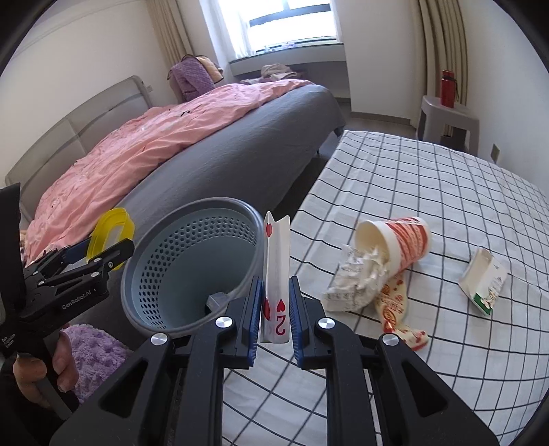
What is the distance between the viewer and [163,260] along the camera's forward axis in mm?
388

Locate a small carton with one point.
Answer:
(484, 281)

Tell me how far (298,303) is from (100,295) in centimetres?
13.7

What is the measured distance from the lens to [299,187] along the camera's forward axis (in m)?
1.115

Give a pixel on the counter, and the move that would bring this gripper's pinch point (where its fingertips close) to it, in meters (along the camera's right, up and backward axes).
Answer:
(429, 178), offset (0.308, 0.139, -0.200)

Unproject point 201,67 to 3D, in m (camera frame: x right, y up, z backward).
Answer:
(-0.666, 1.468, -1.395)

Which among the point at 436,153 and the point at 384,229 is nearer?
the point at 384,229

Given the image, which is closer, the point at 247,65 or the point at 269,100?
the point at 269,100

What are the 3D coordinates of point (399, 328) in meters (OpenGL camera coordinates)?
(0.127, -0.100, -0.171)

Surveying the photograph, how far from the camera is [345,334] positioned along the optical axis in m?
0.069

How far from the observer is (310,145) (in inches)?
34.20

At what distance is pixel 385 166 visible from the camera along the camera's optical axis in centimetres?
37.8

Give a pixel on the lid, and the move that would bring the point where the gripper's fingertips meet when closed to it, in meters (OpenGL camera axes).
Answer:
(109, 233), offset (-0.197, 0.033, -0.064)

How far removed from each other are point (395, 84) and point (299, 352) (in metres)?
2.029

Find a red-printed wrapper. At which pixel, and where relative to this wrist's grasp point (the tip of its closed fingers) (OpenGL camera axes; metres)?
(395,305), offset (0.125, -0.043, -0.056)

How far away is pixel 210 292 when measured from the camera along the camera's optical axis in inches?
19.94

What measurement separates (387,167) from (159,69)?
2.951m

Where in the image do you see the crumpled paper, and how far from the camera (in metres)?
(357, 277), 0.201 metres

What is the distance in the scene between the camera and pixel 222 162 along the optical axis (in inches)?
20.18

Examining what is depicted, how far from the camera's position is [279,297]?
0.113 meters

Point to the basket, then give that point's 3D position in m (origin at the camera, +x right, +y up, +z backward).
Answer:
(191,261), at (-0.185, -0.070, -0.441)

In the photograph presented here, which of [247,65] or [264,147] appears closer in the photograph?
[264,147]

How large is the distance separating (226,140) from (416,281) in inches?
22.17
